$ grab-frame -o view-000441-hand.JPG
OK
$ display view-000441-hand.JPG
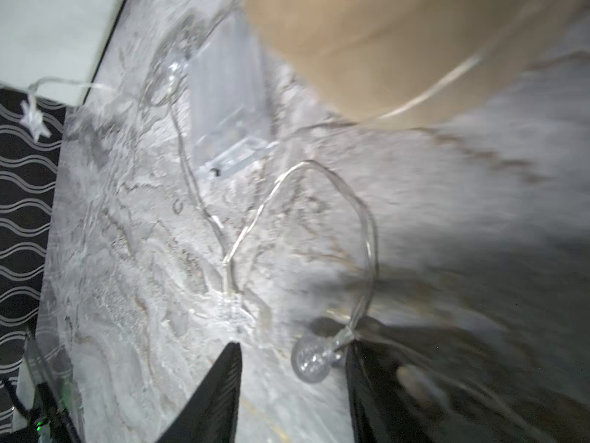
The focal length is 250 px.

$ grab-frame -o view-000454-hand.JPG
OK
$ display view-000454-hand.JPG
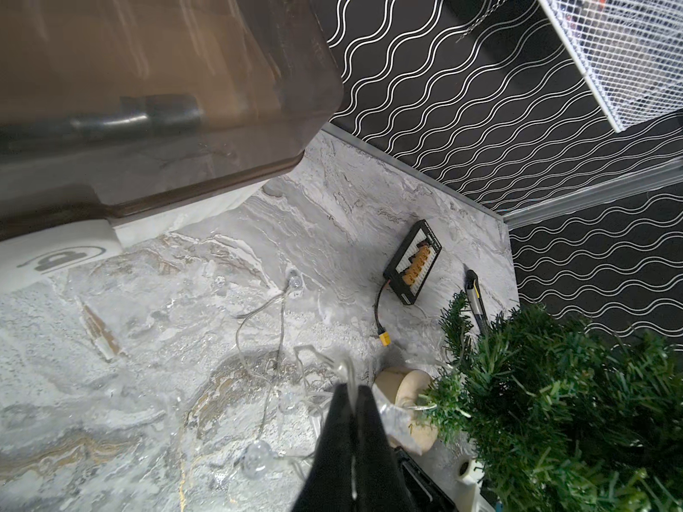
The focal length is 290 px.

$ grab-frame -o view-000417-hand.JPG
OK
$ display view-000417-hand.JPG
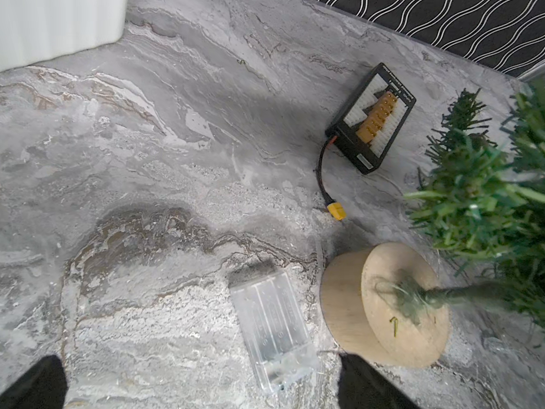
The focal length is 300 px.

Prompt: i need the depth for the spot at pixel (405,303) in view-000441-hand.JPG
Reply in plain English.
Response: Approximately 0.089 meters.

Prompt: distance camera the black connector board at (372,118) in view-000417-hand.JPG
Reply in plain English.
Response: It's roughly 0.383 meters from the lens.

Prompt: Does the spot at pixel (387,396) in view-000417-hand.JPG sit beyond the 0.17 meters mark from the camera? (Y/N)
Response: N

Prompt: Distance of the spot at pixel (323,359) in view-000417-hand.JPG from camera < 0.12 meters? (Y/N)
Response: N

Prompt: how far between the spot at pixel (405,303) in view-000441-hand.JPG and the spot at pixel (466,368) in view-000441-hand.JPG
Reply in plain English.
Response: Approximately 0.024 meters.

